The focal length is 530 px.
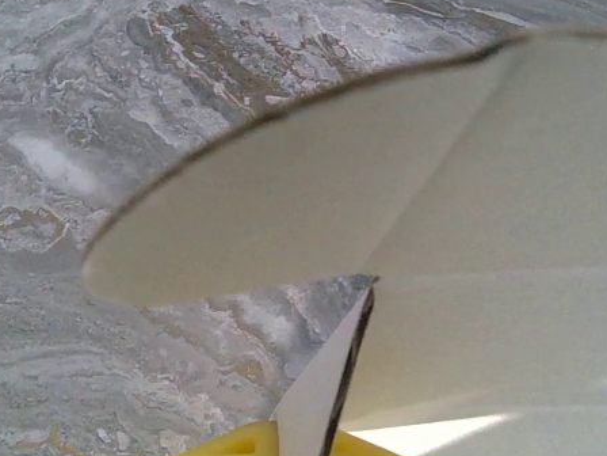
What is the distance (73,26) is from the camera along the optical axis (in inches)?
8.18

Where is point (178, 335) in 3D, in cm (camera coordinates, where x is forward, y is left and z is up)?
(17.3, 4.2, -3.6)

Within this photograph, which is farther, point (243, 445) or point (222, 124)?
point (222, 124)

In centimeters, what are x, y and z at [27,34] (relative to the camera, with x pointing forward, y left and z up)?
(19.9, 10.5, 7.4)

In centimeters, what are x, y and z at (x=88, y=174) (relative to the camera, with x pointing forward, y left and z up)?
(18.4, 7.6, 1.9)

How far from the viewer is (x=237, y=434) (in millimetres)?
82

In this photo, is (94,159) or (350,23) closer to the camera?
(94,159)

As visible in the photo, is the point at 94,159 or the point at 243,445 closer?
the point at 243,445

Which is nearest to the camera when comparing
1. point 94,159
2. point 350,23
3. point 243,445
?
point 243,445

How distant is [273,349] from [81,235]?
0.248ft

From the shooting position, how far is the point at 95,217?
0.587 ft

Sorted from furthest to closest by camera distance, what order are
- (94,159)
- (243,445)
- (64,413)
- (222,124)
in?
1. (222,124)
2. (94,159)
3. (64,413)
4. (243,445)

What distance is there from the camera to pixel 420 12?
29.1 cm

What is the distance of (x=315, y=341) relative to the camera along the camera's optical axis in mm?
190

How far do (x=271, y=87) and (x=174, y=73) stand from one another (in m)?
0.042

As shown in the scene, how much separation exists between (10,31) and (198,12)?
7.7 centimetres

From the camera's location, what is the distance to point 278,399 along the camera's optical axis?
0.176m

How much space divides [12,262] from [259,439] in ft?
0.396

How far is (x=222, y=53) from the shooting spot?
0.229 meters

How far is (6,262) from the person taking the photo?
16.2 centimetres

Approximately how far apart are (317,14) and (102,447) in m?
0.211

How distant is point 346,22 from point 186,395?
0.631ft

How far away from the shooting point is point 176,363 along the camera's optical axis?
169 millimetres
